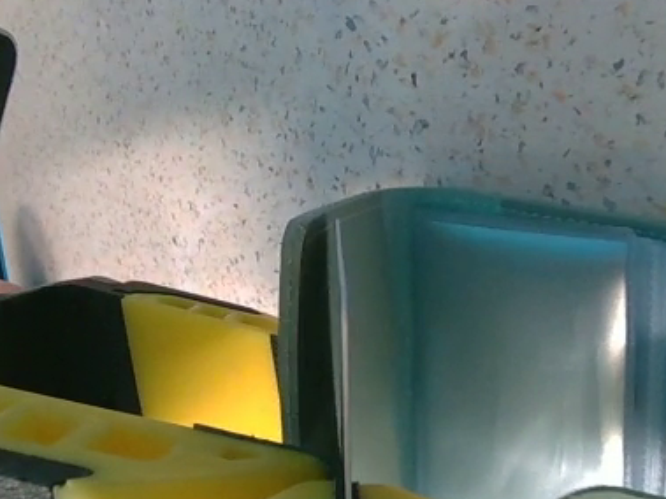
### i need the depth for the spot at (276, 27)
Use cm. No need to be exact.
22cm

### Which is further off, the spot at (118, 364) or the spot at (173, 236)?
the spot at (173, 236)

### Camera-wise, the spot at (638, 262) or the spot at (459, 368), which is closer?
the spot at (638, 262)

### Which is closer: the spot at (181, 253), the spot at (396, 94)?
the spot at (396, 94)

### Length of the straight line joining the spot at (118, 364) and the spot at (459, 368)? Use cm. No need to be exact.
9cm

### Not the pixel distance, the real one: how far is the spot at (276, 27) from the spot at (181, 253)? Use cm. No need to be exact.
13cm

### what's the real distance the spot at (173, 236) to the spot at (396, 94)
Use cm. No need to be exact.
16cm

